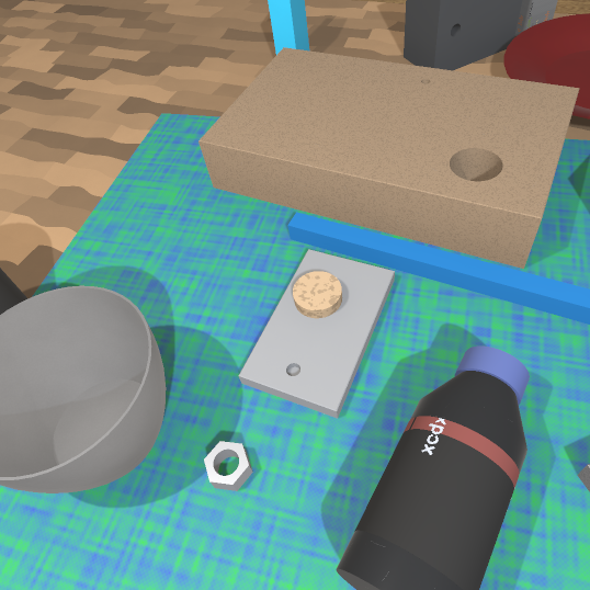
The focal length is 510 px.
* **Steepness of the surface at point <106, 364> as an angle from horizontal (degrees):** 66 degrees
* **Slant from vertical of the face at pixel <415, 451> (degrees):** 51 degrees
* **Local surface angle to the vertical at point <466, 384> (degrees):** 54 degrees
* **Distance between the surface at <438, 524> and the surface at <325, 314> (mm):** 129 mm
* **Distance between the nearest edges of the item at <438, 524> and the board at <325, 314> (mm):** 37 mm
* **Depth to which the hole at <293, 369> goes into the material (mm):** 4 mm
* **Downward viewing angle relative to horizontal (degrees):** 53 degrees
